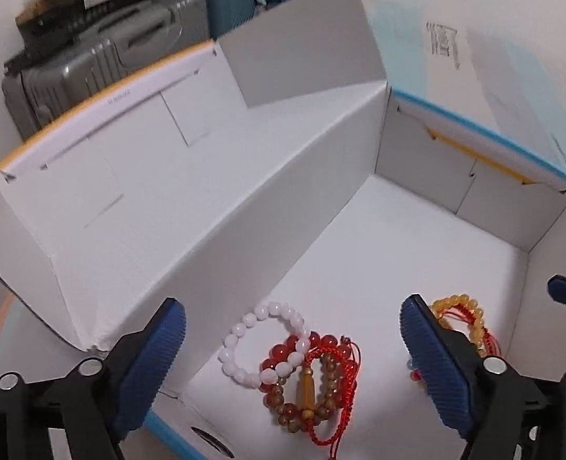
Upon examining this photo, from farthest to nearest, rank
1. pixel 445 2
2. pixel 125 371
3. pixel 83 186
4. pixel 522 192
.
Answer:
1. pixel 445 2
2. pixel 83 186
3. pixel 522 192
4. pixel 125 371

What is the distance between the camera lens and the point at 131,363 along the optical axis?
0.240 feet

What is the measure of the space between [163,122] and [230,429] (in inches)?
13.42

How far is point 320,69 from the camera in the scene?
1.085ft

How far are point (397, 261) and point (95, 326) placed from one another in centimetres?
26.3

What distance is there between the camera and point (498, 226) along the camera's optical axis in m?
0.303

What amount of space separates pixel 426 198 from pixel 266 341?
0.242 metres

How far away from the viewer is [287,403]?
21.3 centimetres

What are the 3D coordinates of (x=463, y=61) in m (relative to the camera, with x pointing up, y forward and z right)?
(0.450, 0.676, 0.481)

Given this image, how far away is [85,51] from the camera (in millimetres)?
375

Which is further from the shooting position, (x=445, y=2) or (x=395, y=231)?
(x=445, y=2)

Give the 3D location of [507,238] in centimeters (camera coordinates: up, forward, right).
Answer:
(-1.2, 30.4, 25.7)

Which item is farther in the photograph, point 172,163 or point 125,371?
point 172,163

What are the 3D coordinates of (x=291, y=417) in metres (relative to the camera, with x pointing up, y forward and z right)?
(-0.134, 0.202, 0.005)

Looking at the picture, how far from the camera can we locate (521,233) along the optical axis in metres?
0.287

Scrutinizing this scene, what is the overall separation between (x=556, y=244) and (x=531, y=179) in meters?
0.070

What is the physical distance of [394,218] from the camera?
0.333 metres

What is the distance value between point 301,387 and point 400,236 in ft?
0.603

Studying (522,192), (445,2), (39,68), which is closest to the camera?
(522,192)

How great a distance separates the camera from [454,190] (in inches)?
12.44

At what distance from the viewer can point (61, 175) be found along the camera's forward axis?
0.933 feet

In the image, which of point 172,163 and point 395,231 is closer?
point 395,231

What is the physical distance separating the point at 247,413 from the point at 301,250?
0.501 ft
